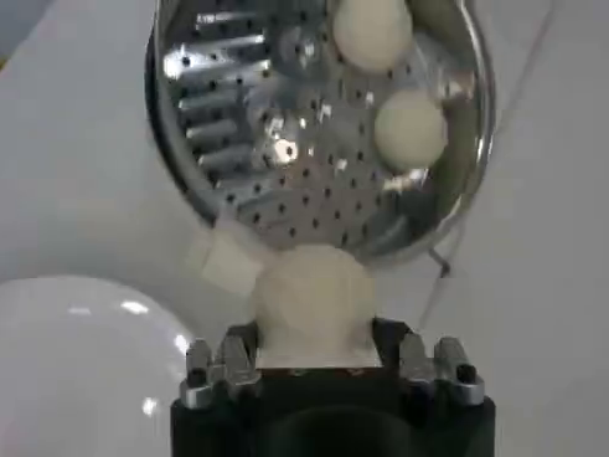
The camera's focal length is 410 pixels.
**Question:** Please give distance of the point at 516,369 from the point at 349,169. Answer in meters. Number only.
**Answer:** 0.405

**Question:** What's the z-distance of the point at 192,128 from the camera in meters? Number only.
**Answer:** 0.327

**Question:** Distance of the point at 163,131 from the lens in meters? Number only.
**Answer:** 0.307

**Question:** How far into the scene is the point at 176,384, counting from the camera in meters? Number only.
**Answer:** 0.440

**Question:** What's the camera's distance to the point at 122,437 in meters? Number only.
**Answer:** 0.420

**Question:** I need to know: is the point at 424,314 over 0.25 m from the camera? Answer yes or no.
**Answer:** yes

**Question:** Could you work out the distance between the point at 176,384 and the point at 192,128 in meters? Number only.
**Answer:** 0.281

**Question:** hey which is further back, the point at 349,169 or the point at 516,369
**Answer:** point at 516,369

